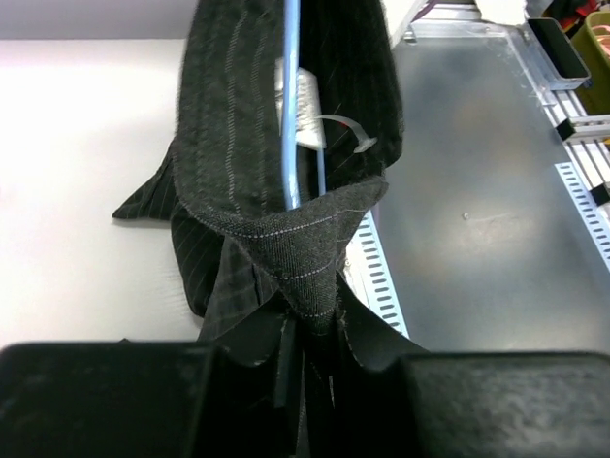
Operator: Pick the farther one: the collar located at <306, 270> or pixel <596, 196>.
Robot: Pixel <596, 196>
Operator: Tell me which of pixel <16, 33> and pixel <549, 96> is more distant from the lens.
Robot: Pixel <549, 96>
Operator: From the camera, how far is pixel <566, 122>? Roughly is fine.
Robot: 62cm
